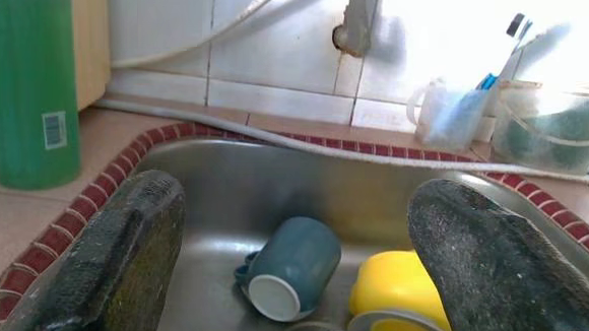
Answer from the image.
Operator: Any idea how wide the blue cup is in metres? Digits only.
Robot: 0.076
